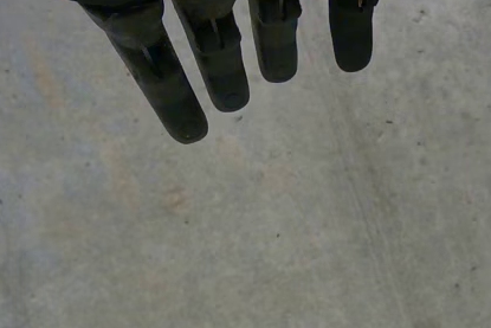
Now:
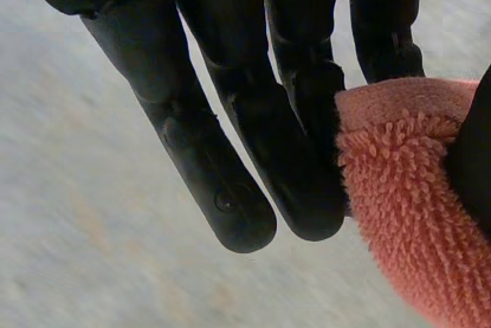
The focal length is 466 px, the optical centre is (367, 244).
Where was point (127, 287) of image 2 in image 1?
[78, 162]
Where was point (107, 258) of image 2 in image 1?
[61, 128]
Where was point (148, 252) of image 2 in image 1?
[107, 133]
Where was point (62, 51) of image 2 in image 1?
out of view
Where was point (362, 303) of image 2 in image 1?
[307, 232]
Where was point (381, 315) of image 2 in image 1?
[322, 247]
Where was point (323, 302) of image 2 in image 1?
[271, 222]
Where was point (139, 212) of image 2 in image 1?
[104, 90]
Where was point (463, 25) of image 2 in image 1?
out of view
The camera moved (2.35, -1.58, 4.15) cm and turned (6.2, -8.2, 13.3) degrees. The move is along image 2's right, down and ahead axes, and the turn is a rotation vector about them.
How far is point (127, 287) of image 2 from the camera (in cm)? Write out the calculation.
Match in image 1: (78, 162)
Lens distortion: small
With the camera's turn undone = (78, 162) rotated by (-6.2, 8.2, -13.3) degrees = (160, 273)
Disparity in x = 160 − 127 = 33 px
Pixels from centre = 160 − 367 = -207 px
Depth = (focal length × move right − pixels from centre × move ahead) / disparity = (466 × 2.35 − (-207) × 4.15) / 33 = (1095.1 − (-859.05)) / 33 = 1954.15 / 33 = 59.2 cm
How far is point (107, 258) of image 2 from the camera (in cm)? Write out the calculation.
Match in image 1: (61, 128)
Lens distortion: small
With the camera's turn undone = (61, 128) rotated by (-6.2, 8.2, -13.3) degrees = (141, 246)
Disparity in x = 141 − 107 = 34 px
Pixels from centre = 141 − 367 = -226 px
Depth = (focal length × move right − pixels from centre × move ahead) / disparity = (466 × 2.35 − (-226) × 4.15) / 34 = (1095.1 − (-937.9)) / 34 = 2033 / 34 = 59.8 cm
